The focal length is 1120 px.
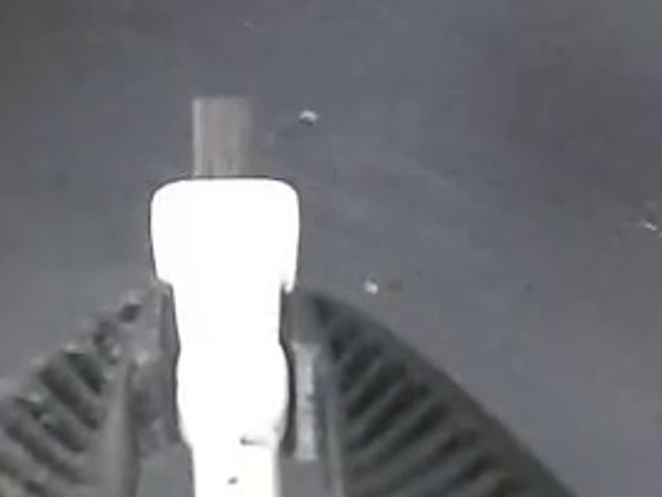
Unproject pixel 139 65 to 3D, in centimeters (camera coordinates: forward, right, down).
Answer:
(17.4, -3.0, -2.9)

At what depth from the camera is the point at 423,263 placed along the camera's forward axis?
0.190 meters

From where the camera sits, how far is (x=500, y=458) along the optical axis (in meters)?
0.100

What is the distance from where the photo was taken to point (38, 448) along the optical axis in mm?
100

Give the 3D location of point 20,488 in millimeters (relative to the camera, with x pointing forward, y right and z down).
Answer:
(95, -26, 20)

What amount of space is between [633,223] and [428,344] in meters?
0.040

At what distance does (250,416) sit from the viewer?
122 mm

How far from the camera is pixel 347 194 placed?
0.605 ft

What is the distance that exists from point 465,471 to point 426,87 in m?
0.090

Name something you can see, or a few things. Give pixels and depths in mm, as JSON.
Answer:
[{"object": "white two-prong plug", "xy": [226, 255], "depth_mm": 118}]

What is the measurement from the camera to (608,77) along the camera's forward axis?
17.7cm

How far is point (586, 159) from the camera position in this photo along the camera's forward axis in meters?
0.182

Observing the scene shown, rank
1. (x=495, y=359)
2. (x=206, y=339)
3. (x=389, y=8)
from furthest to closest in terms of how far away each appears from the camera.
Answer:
(x=495, y=359), (x=389, y=8), (x=206, y=339)

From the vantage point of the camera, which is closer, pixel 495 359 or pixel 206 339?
pixel 206 339

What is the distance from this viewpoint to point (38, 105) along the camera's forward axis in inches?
6.97

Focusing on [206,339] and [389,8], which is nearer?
[206,339]

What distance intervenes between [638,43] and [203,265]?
0.090m

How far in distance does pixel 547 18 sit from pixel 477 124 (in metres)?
0.020
